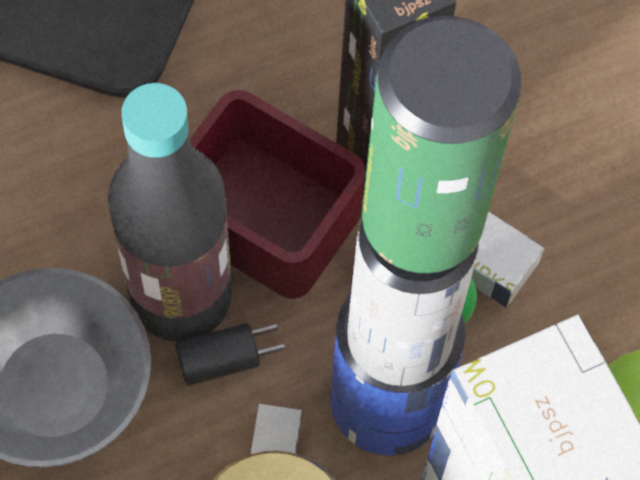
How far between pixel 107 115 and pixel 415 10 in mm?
266

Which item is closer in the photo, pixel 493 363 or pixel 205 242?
pixel 493 363

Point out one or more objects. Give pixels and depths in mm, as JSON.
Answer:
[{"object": "bowl", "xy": [66, 366], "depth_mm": 992}, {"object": "plug", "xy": [221, 353], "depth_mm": 979}]

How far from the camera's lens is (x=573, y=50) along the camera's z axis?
3.559 feet

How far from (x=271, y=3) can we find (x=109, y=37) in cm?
10.5

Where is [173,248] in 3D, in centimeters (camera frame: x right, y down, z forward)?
(-7.4, 0.4, 87.6)

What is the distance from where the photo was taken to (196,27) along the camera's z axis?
1085 millimetres

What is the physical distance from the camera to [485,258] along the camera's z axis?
100.0cm

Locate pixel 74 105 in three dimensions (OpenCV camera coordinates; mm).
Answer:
(-151, -83, 1062)

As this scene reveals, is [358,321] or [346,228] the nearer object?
[358,321]

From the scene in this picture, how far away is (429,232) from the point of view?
0.702 m

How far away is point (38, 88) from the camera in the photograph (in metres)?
1.066

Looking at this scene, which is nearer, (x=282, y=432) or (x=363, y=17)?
(x=363, y=17)

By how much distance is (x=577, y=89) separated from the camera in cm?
107.4

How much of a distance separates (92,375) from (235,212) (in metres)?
0.130

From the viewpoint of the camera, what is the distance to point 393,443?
3.125 ft

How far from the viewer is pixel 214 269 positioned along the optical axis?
3.051 feet

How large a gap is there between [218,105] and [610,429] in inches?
13.48
